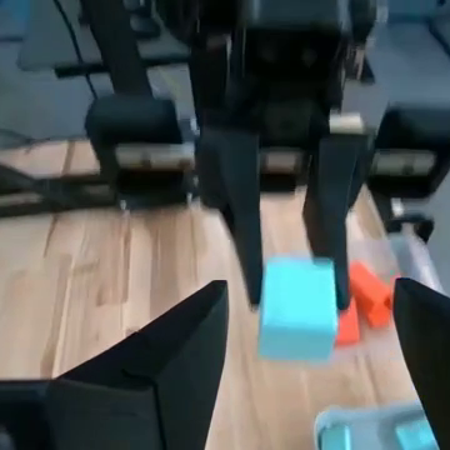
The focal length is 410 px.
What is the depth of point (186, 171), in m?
0.234
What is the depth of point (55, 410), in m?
0.038
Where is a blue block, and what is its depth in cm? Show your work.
Location: (299, 291)
Endpoints: (298, 259), (298, 360)
Span in pixels = 360 − 259 = 101 px
Real span ≈ 4.1 cm
Distance from the camera = focal length × real span ÷ span in pixels = 410 × 4.1 ÷ 101 = 16.6 cm
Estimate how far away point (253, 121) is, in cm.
20.7
